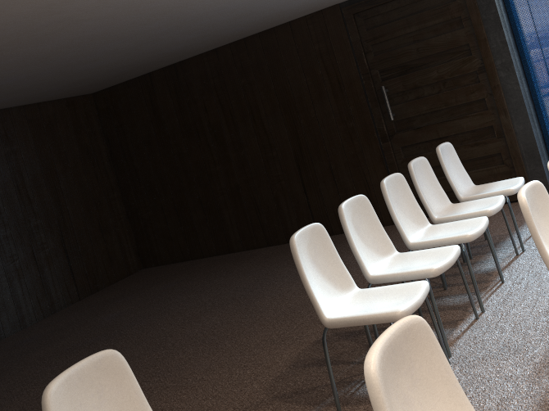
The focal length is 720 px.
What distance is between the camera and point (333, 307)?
377cm

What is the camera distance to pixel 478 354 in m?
3.90

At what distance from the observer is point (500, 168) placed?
7.09 meters

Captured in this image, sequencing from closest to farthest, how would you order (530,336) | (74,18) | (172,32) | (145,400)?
(145,400) < (530,336) < (74,18) < (172,32)

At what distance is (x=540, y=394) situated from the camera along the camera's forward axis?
10.8 ft

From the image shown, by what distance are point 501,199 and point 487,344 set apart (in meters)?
1.51

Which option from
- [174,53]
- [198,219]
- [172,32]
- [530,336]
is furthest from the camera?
[198,219]

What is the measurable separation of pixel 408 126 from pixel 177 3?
3.34 meters

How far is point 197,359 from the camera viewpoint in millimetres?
5306

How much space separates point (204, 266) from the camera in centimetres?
875

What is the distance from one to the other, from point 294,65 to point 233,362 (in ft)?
13.0

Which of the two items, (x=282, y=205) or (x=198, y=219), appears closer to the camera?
(x=282, y=205)

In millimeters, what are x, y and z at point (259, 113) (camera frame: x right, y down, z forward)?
(-178, -1075, 8335)

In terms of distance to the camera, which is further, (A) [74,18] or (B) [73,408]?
(A) [74,18]

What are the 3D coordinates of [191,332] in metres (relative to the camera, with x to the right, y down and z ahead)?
(-0.67, 1.01, 6.03)

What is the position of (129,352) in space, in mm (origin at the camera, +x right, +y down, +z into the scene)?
(-1156, 1160, 6015)

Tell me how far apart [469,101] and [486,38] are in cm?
66

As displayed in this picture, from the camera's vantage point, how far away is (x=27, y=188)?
338 inches

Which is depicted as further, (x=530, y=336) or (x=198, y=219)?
(x=198, y=219)

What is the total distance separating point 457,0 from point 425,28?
44cm

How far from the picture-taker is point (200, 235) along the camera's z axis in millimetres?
9258

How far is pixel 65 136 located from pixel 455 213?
18.5 ft

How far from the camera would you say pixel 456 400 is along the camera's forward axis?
2.03 metres
